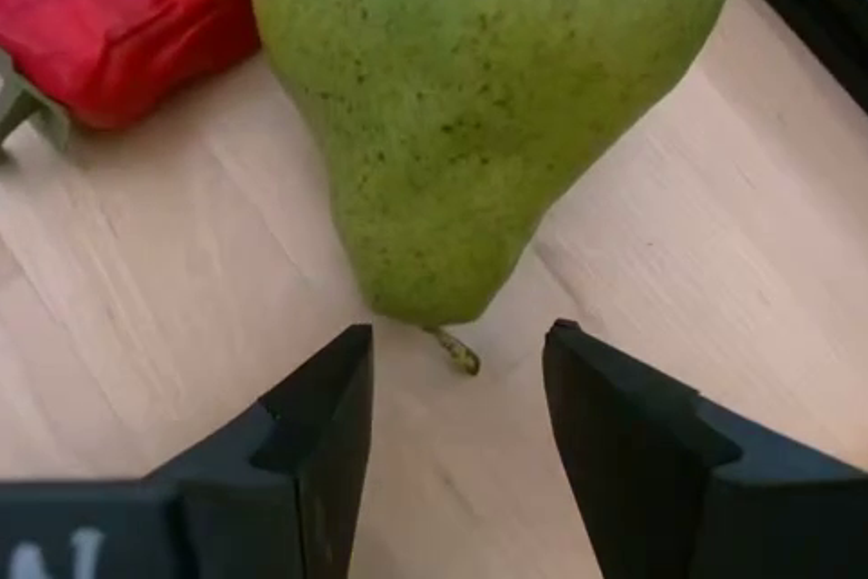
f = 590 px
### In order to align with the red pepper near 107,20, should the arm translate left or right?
Left.

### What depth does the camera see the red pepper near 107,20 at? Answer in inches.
4.5 inches.

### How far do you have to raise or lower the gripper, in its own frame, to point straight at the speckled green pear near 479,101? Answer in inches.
Up 1.8 inches.

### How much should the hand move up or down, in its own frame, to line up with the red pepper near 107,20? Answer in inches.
Up 2.3 inches.

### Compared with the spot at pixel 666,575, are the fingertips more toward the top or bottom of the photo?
Top.

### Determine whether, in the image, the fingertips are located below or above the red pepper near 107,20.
Below.

